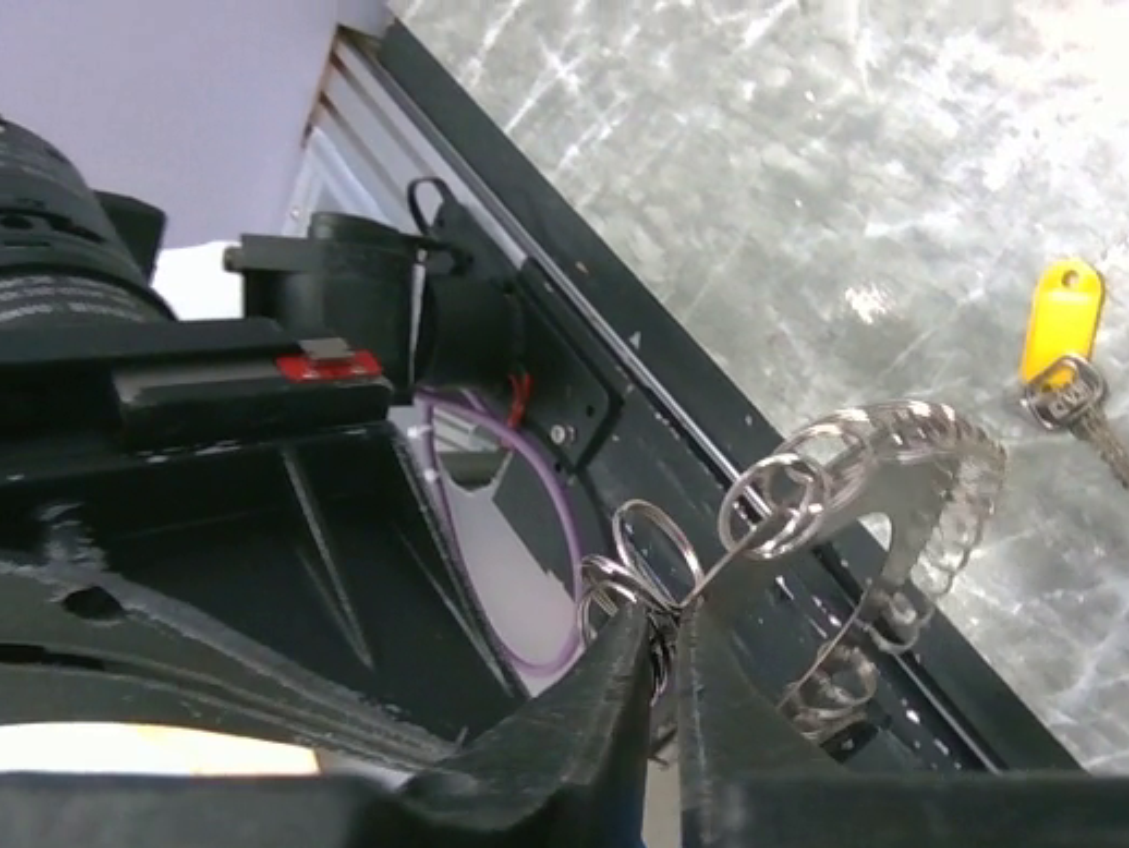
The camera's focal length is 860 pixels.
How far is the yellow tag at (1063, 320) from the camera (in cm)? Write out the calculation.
True span ≈ 3.6 cm
Endpoints: (1055, 362), (1076, 260)
Span in the image = √((1076 − 1055)² + (362 − 260)²) = 104 px
Distance = focal length × true span / span in the image = 860 × 3.6 / 104 = 29.8 cm
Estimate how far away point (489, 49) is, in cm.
50.8
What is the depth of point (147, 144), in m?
0.589
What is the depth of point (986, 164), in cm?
31.9
